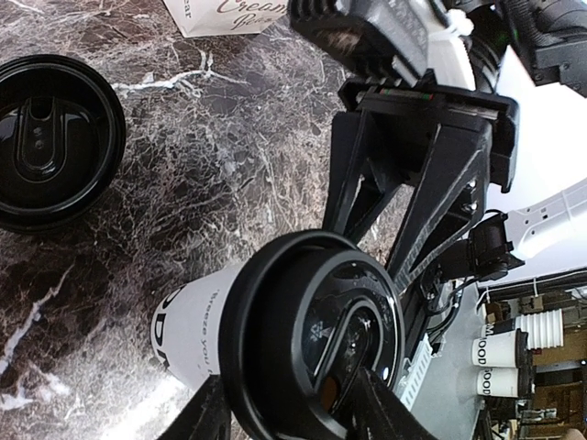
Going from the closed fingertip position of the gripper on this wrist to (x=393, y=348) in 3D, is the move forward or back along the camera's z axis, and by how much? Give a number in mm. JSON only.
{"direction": "forward", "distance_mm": 22}

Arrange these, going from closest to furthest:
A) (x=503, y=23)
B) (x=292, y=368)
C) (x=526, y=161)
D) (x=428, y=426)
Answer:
(x=292, y=368), (x=503, y=23), (x=428, y=426), (x=526, y=161)

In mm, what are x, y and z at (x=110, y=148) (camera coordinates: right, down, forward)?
(-84, -35, 132)

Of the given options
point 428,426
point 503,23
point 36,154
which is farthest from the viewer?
point 428,426

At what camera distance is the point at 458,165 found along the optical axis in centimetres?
11.4

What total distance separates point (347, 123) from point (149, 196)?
0.13 metres

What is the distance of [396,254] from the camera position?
5.07 inches

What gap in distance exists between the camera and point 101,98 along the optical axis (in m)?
0.13

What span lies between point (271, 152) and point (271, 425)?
23.1 centimetres

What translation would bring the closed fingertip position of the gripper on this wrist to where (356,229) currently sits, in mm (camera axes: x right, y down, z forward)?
(36, -50, 76)

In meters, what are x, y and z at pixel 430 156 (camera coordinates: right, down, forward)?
(0.062, -0.028, 0.122)

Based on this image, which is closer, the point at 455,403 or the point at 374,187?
the point at 374,187

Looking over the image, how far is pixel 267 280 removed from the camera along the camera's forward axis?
0.315 feet

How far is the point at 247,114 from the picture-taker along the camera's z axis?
0.27 metres

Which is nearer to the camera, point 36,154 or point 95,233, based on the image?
point 36,154

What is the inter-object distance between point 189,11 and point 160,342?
0.824 feet

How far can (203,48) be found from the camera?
0.25m

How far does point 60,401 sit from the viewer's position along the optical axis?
0.12m

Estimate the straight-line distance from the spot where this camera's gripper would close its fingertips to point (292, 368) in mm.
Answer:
21

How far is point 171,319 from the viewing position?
14.0 cm

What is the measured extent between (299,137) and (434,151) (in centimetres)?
20.5

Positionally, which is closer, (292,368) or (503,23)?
(292,368)

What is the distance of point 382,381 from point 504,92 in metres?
0.62

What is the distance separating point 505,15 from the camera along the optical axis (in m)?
0.14

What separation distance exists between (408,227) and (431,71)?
0.256ft

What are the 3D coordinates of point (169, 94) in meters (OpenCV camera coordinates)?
(-0.089, -0.096, 0.215)

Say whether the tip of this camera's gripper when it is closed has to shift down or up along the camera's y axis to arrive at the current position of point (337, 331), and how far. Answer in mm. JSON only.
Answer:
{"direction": "up", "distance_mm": 18}
